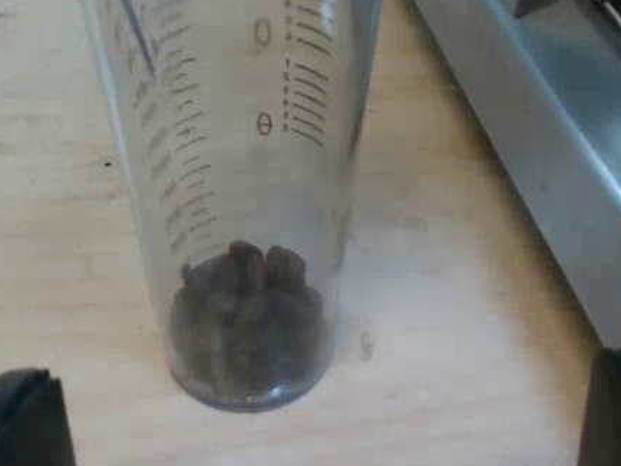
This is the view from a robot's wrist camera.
whats closer to the camera point column 231, row 195 or point column 190, row 413
point column 231, row 195
I want to know how far point column 448, row 78 is from point column 505, row 340. Measure in inches.
4.4
Tell me how far into the scene point column 594, row 76 sits, measured from the camera. Measure in inches.
8.0
From this vantage point, how far off is point column 225, row 330 (inches)?
7.0
In this picture, how far from the camera is point column 429, row 313 (inches)?
8.7
